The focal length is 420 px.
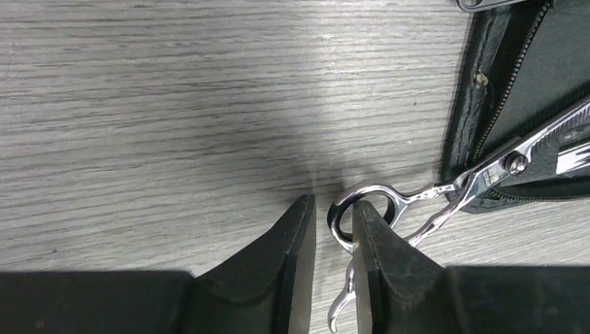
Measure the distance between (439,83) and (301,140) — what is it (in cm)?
5.2

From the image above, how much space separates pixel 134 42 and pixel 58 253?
0.230ft

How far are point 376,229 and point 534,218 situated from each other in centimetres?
13.9

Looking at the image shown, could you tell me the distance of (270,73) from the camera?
12.2cm

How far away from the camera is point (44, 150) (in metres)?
0.116

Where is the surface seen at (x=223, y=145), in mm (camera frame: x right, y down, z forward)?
(-21, -7, 130)

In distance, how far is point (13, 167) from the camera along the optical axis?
0.117 meters

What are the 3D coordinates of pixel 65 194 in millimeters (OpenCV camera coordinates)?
(-64, 8, 125)

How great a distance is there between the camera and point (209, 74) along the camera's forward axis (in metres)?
0.117

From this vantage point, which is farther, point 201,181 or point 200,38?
point 201,181

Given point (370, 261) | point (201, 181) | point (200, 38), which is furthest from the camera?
point (201, 181)

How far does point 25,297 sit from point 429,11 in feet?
0.407

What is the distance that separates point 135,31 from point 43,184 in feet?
0.165

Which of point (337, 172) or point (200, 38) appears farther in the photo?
point (337, 172)

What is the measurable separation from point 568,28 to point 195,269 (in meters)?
0.156

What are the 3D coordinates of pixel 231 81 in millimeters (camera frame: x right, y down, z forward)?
(-18, -24, 120)

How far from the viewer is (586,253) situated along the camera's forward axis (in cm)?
24.1

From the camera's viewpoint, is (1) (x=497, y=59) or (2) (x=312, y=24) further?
(1) (x=497, y=59)

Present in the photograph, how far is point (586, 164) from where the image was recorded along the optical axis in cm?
17.7

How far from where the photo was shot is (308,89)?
12.8 centimetres

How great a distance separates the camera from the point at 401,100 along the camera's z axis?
140 millimetres

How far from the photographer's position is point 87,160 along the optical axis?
0.121 meters

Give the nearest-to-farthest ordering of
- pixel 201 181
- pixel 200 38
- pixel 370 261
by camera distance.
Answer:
pixel 370 261 < pixel 200 38 < pixel 201 181
